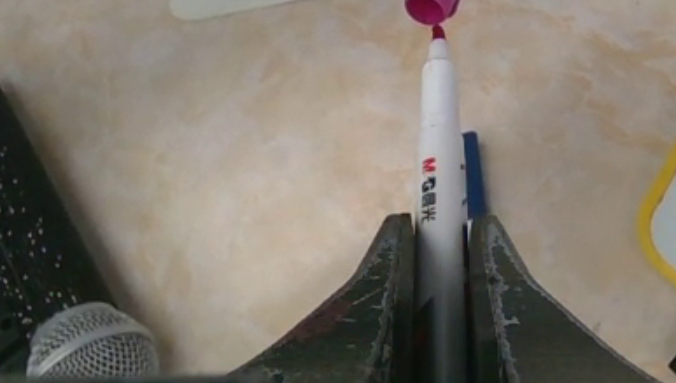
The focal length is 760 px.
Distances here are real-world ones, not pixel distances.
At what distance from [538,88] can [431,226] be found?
9.25 inches

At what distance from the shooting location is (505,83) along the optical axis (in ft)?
1.162

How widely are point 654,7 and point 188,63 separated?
249 mm

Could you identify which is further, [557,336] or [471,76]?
[471,76]

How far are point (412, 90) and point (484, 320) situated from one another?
287 mm

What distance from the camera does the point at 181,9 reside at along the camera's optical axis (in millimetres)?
446

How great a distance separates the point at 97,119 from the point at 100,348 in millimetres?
152

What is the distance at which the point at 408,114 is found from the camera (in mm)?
368

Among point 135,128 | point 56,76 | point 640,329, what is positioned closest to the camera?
point 640,329

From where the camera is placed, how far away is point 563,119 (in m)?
0.336

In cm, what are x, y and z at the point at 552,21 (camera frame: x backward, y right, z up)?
(-35.6, 10.5, 8.3)

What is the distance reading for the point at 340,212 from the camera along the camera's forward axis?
1.191 ft

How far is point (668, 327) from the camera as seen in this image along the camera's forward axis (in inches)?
11.37

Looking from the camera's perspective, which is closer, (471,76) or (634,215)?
(634,215)

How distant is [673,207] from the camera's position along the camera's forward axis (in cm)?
26.5

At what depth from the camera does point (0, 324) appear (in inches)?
15.61

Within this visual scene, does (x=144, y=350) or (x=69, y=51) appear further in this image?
(x=69, y=51)

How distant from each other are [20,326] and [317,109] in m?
0.166

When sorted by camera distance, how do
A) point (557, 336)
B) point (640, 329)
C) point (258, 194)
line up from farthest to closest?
1. point (258, 194)
2. point (640, 329)
3. point (557, 336)

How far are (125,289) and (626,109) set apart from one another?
253mm

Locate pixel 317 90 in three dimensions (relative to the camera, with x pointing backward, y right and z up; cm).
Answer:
(-39.3, -0.9, 5.2)

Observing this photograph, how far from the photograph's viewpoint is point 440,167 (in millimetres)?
144

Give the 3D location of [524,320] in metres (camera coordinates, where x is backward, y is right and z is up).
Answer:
(-0.091, 0.023, -0.016)
